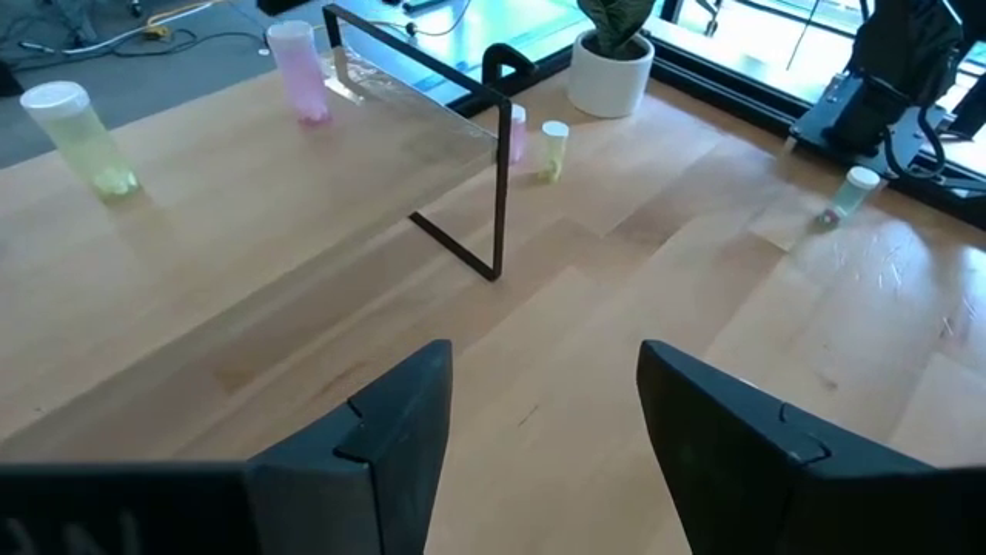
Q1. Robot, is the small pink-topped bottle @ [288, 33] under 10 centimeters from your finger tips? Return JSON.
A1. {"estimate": false}

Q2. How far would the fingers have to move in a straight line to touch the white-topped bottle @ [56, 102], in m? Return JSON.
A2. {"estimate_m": 0.300}

